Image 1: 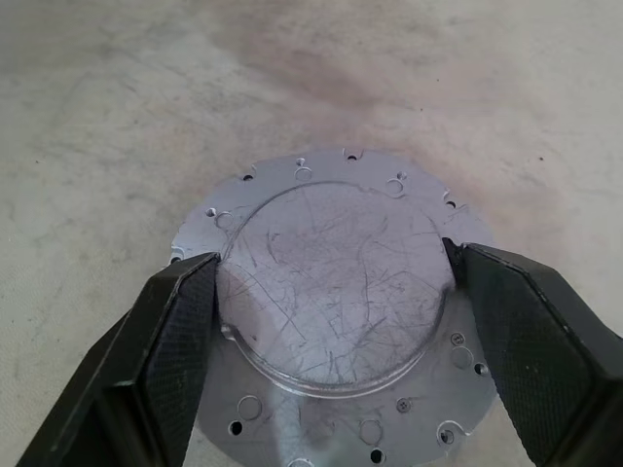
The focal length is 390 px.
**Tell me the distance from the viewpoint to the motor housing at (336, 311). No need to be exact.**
9 cm.

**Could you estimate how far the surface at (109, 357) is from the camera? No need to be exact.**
6 cm.

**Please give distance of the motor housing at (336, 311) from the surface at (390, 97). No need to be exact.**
12 cm.

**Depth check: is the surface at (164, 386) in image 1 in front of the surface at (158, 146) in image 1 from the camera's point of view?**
Yes.

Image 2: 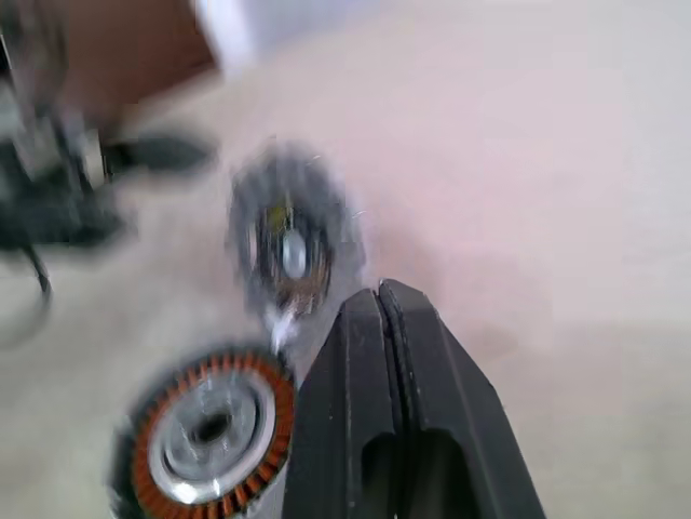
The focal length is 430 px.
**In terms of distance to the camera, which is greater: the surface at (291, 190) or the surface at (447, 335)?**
The surface at (291, 190).

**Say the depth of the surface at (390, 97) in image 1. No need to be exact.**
18 cm.

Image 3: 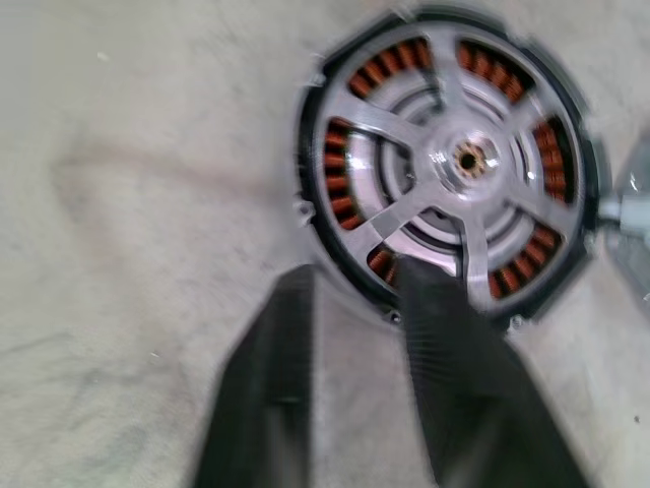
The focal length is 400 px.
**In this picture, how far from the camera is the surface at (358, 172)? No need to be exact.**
11 cm.

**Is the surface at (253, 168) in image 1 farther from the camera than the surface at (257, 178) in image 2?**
No.

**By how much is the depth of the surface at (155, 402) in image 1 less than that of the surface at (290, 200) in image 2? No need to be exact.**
12 cm.

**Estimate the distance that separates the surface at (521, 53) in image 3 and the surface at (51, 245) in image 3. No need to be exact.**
15 cm.

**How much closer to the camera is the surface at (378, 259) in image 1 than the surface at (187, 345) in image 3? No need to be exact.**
3 cm.

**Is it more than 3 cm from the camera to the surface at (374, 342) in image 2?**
Yes.

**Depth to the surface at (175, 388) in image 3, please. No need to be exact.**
13 cm.

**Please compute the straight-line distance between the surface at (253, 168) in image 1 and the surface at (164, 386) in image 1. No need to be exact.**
7 cm.

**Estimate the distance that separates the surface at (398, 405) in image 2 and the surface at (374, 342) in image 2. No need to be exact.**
1 cm.

